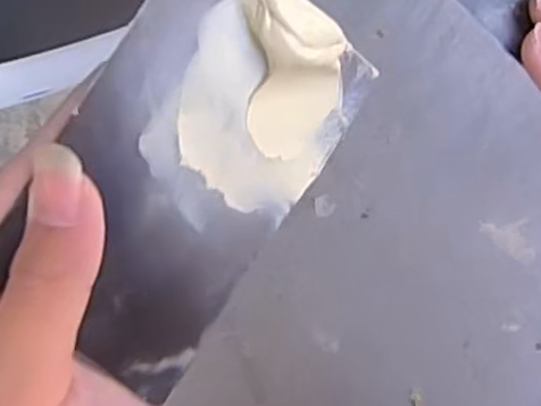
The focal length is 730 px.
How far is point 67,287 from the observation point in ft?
0.604

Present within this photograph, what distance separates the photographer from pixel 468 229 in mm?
574

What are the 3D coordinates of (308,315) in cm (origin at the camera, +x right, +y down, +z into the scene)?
(3.1, 9.1, 58.7)

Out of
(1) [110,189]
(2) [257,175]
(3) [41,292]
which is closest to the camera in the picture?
(3) [41,292]

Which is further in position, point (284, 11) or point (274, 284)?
point (274, 284)

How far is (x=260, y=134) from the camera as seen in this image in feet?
0.713

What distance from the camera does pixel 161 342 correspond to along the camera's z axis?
22.7cm

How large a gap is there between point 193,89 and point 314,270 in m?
0.398

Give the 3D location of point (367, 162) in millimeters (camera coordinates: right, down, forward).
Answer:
(80, -33, 592)

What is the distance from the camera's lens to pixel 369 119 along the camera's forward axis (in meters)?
0.597

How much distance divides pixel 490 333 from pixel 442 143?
0.512 ft

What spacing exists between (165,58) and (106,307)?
2.92 inches

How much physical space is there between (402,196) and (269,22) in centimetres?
40.0

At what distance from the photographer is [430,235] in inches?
22.70

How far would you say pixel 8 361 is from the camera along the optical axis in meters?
0.177

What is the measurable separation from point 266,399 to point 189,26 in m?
0.444

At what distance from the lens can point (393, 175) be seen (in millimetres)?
586

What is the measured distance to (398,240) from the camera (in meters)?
0.580

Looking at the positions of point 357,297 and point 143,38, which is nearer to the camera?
point 143,38

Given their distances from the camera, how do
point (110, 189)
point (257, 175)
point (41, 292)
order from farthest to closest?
point (257, 175) → point (110, 189) → point (41, 292)

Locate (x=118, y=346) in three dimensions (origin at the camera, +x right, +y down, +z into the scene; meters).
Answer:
(-0.046, 0.043, 0.220)

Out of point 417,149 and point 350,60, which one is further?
point 417,149

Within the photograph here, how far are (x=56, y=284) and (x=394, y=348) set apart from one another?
43.5 centimetres
